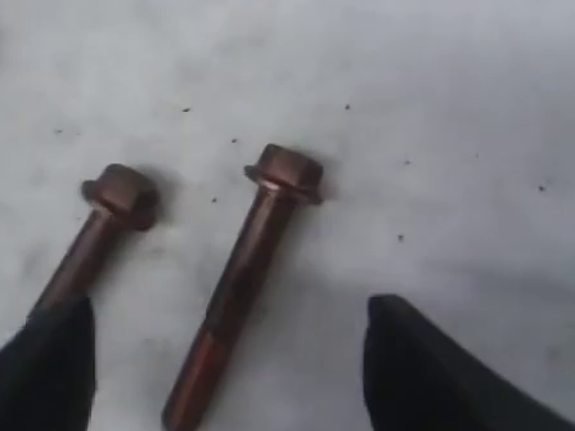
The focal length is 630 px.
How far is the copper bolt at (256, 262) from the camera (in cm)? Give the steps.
Actual span ≈ 7.0 cm
Edge pixels: (207, 408), (294, 151)
Span in pixels = √((294 − 207)² + (408 − 151)²) = 271 px
Depth = focal length × actual span ÷ span in pixels = 630 × 7.0 ÷ 271 = 16.3 cm
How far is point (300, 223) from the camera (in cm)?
16.1
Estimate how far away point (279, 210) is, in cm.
15.1
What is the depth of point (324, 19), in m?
0.163
